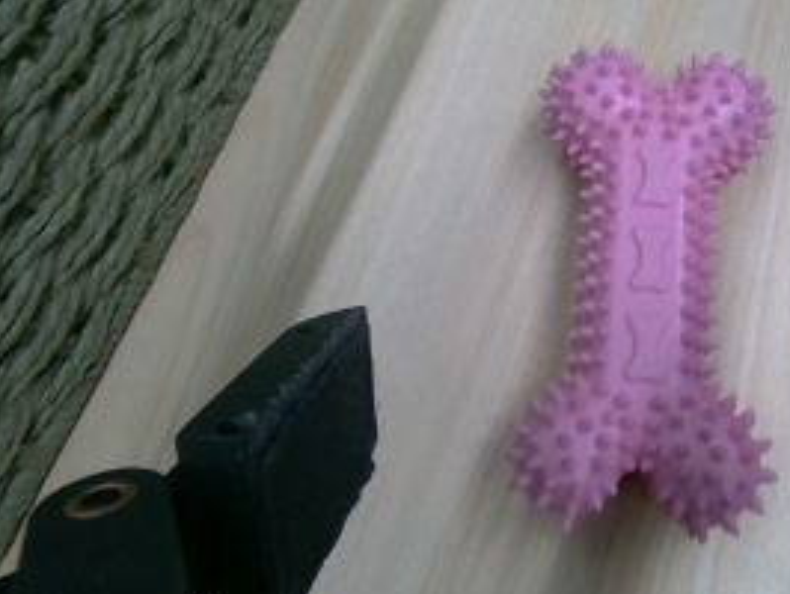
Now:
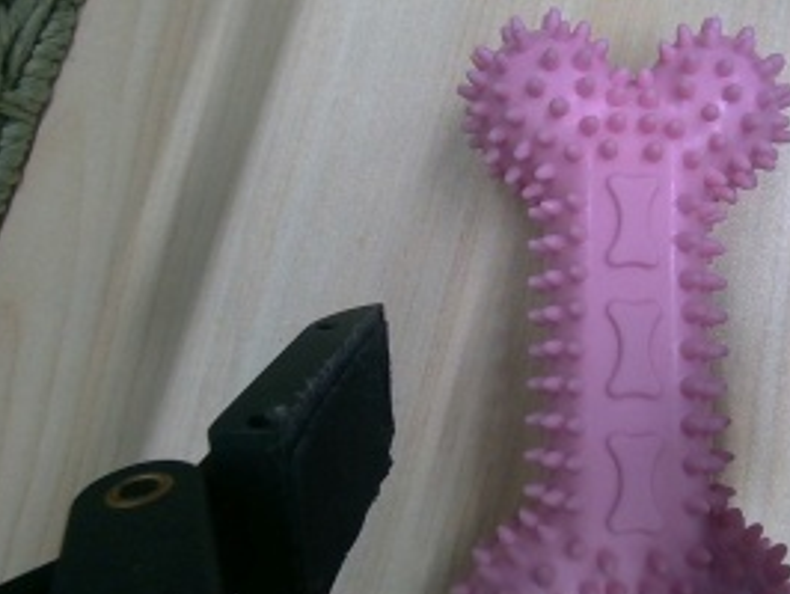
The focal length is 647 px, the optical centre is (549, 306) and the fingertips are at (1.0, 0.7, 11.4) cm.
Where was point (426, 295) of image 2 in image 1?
[501, 240]
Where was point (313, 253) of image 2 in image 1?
[421, 207]
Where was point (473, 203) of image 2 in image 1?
[541, 178]
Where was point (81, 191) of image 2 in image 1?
[263, 155]
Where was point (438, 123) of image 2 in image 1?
[518, 123]
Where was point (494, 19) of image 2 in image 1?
[565, 53]
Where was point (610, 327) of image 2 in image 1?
[634, 244]
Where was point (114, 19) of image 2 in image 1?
[299, 44]
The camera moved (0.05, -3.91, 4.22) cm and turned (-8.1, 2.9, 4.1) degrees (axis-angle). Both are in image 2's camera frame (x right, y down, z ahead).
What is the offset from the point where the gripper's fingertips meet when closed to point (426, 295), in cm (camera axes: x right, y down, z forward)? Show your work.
Match in image 1: (501, 240)
Lens distortion: small
Corrected for the turn = (501, 240) rotated by (8.1, -2.9, -4.1) degrees = (458, 150)
Disparity in y = 150 - 295 = -145 px
Pixels from centre = 150 - 306 = -156 px
Depth = (focal length * move down - pixels from centre * move ahead) / disparity = (647 * (-3.91) - (-156) * 4.22) / (-145) = (-2529.77 - (-658.32)) / (-145) = -1871.45 / (-145) = 12.9 cm
Right of the camera = (x - centre x) * depth / focal length = (426 - 549) * 12.9 / 647 = -2.5 cm
Down from the camera = (y - centre y) * depth / focal length = (295 - 306) * 12.9 / 647 = -0.2 cm
From the fingertips = (right, down, depth) - fingertips = (-2.5, -0.2, 12.9) - (1.0, 0.7, 11.4) = (-3.5, -0.9, 1.5) cm
Between the fingers? no
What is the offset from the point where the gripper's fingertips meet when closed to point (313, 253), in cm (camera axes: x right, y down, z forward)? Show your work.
Match in image 1: (421, 207)
Lens distortion: small
Corrected for the turn = (421, 207) rotated by (8.1, -2.9, -4.1) degrees = (371, 120)
Disparity in y = 120 - 253 = -133 px
Pixels from centre = 120 - 306 = -186 px
Depth = (focal length * move down - pixels from centre * move ahead) / disparity = (647 * (-3.91) - (-186) * 4.22) / (-133) = (-2529.77 - (-784.92)) / (-133) = -1744.85 / (-133) = 13.1 cm
Right of the camera = (x - centre x) * depth / focal length = (313 - 549) * 13.1 / 647 = -4.8 cm
Down from the camera = (y - centre y) * depth / focal length = (253 - 306) * 13.1 / 647 = -1.1 cm
From the fingertips = (right, down, depth) - fingertips = (-4.8, -1.1, 13.1) - (1.0, 0.7, 11.4) = (-5.8, -1.8, 1.7) cm
Between the fingers? no
